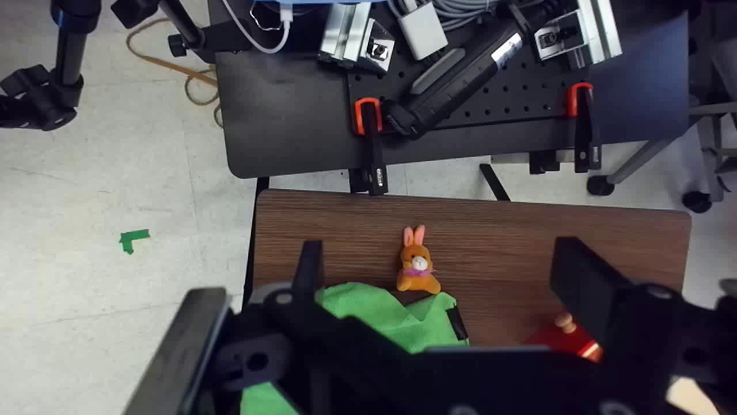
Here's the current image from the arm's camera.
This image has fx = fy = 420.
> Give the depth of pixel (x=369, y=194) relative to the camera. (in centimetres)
About 49.9cm.
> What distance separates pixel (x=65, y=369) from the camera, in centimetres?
About 114.8cm.
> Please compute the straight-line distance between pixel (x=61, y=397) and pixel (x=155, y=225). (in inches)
About 21.0in.
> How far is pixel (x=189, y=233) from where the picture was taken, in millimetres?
About 1173mm.
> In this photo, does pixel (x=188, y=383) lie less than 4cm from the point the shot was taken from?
No.
